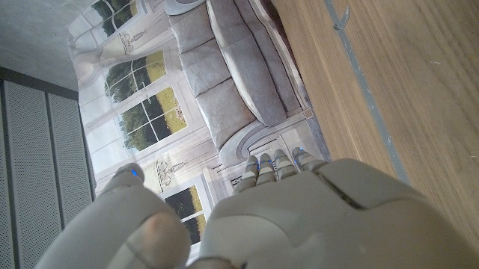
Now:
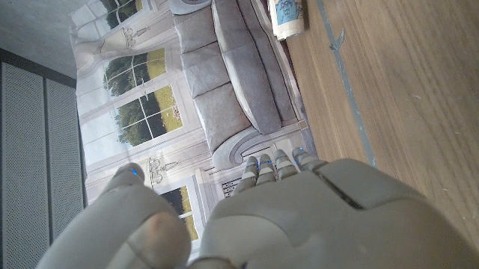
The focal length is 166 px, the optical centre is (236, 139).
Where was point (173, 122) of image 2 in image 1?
[177, 123]
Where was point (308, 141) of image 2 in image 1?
[315, 130]
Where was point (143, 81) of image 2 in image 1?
[144, 84]
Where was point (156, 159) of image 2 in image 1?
[163, 161]
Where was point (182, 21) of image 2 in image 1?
[178, 21]
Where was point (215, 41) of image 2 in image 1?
[212, 38]
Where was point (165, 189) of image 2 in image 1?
[175, 190]
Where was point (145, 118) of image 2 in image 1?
[149, 121]
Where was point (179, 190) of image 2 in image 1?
[188, 190]
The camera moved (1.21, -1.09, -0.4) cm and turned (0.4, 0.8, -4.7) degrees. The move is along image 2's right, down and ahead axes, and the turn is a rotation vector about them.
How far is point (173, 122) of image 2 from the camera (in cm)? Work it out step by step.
Same point in image 1: (177, 123)
Lens distortion: small
With the camera's turn undone = (177, 123) rotated by (-0.4, -0.8, 4.7) degrees = (176, 119)
Parallax in x = 176 - 173 = 3 px, too small to triangulate
Depth ≈ 63.0 cm
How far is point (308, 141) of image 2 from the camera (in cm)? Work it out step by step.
Same point in image 1: (315, 130)
Lens distortion: small
With the camera's turn undone = (315, 130) rotated by (-0.4, -0.8, 4.7) degrees = (313, 138)
Parallax in x = 313 - 308 = 5 px, too small to triangulate
Depth ≈ 54.5 cm
